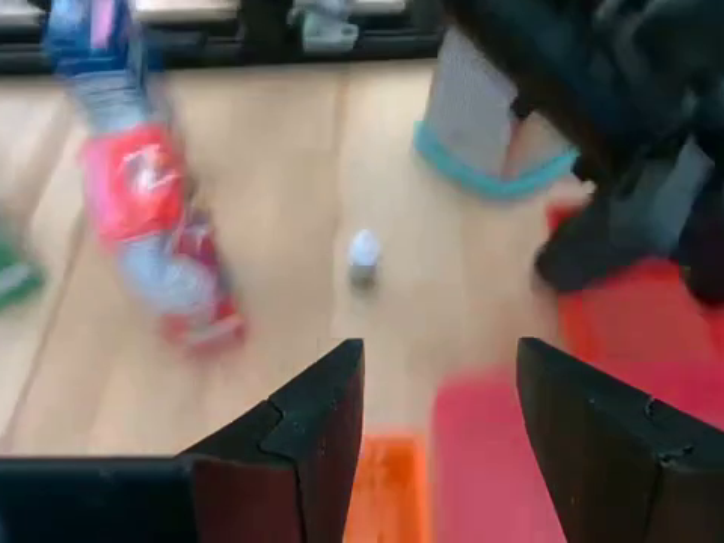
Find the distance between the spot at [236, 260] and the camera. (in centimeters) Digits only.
35.8

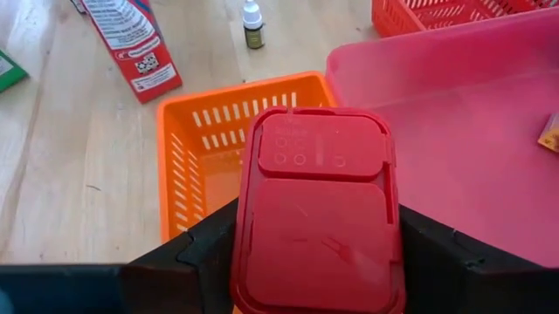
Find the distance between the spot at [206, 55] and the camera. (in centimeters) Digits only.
28.4

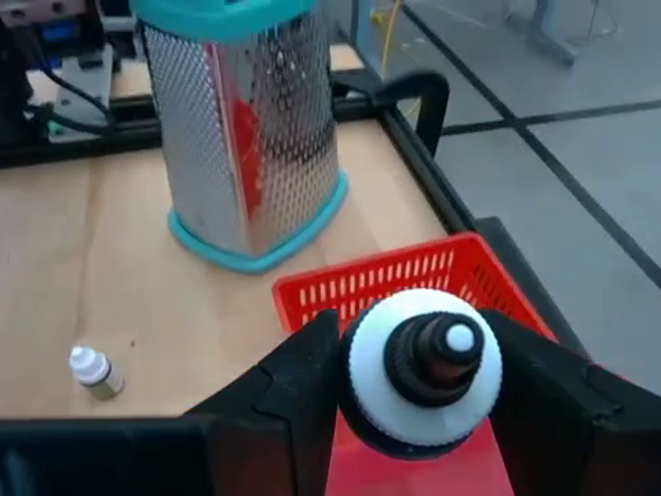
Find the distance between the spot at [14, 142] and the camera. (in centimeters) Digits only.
42.8

